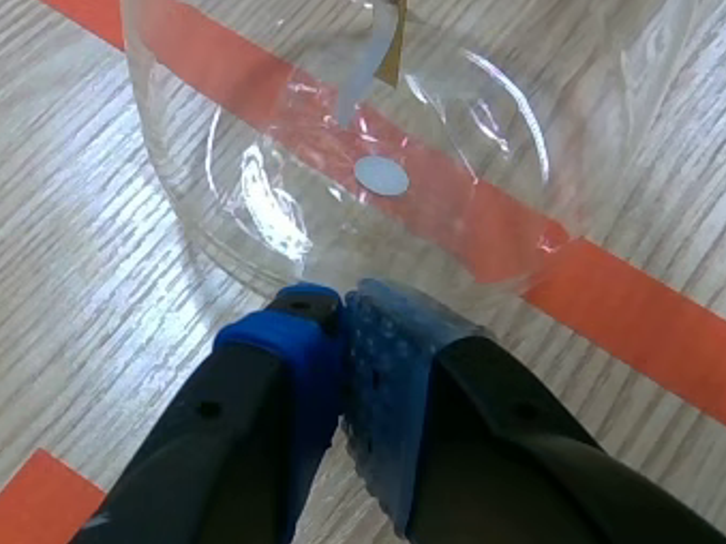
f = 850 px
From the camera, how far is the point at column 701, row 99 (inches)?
About 7.8 in.
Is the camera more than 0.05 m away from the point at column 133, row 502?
yep
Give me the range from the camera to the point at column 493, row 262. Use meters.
Close to 0.175 m.
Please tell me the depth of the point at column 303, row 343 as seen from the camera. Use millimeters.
133 mm.
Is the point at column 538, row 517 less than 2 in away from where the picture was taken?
nope
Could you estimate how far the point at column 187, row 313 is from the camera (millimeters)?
The point at column 187, row 313 sits about 167 mm away.
